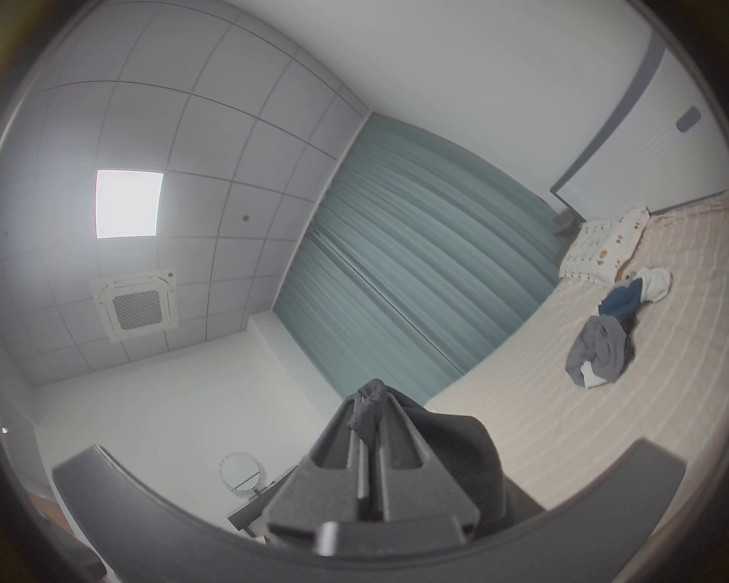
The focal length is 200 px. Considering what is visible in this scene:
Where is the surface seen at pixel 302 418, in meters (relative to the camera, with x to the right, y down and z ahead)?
(-0.888, 1.840, 2.491)

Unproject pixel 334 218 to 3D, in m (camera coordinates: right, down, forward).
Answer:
(-0.364, -0.916, 2.352)

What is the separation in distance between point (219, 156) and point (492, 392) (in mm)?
2590

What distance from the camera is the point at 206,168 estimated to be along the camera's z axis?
1199 mm

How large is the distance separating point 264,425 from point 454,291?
284.4 centimetres

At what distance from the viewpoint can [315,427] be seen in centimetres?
242.4

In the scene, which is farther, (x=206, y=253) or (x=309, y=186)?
(x=309, y=186)

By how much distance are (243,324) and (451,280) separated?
3.185m

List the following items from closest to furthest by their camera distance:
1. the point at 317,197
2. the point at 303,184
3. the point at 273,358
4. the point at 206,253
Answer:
1. the point at 206,253
2. the point at 303,184
3. the point at 317,197
4. the point at 273,358

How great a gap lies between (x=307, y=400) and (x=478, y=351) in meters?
2.210

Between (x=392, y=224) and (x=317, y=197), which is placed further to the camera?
(x=317, y=197)

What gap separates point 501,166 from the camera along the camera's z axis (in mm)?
1281

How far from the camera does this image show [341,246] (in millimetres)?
2348

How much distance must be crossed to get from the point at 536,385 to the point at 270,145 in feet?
8.328

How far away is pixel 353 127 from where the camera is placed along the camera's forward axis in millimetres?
1896

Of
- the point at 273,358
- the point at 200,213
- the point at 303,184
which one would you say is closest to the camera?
the point at 200,213

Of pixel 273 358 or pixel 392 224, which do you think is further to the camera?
pixel 273 358

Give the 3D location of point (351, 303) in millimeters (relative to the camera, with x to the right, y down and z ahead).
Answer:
(-147, 147, 2384)

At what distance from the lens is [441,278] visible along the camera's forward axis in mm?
1800

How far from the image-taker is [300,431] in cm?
232.9

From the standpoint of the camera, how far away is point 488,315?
1.603 m

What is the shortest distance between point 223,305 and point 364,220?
87.83 inches

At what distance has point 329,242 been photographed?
2443mm
